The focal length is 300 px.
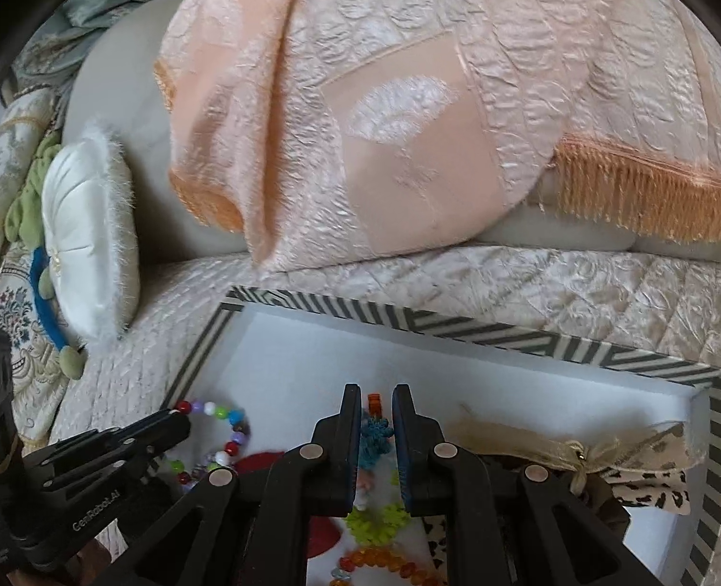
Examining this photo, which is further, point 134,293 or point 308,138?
point 134,293

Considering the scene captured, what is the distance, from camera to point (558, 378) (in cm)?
12.1

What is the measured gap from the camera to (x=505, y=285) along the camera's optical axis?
182mm

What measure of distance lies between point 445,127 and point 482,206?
0.05 m

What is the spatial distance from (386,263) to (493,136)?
0.424 ft

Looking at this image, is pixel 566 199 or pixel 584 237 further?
pixel 584 237

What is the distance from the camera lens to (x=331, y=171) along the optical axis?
19.5 centimetres

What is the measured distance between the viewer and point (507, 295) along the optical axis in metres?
0.17

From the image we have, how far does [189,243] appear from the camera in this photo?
0.41 metres

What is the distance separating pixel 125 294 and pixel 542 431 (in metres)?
0.46

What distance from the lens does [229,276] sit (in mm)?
330

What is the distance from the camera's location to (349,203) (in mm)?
198

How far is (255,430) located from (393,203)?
17.2 centimetres

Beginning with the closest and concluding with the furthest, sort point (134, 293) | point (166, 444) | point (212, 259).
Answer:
point (166, 444) → point (134, 293) → point (212, 259)

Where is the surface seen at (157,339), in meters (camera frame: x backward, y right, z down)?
(-0.301, -0.254, 0.051)

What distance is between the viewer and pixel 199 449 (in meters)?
0.17

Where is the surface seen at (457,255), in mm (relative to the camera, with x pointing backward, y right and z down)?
(-212, 72, -29)

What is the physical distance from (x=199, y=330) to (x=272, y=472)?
25.2 centimetres

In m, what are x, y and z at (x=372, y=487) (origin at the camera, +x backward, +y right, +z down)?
(-0.122, 0.005, 0.095)

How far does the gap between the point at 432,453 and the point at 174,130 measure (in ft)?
0.95

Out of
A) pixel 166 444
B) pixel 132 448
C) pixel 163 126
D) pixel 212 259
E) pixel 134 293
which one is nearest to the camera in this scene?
pixel 132 448

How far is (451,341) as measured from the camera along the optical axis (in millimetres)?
146

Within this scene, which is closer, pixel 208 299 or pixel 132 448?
pixel 132 448
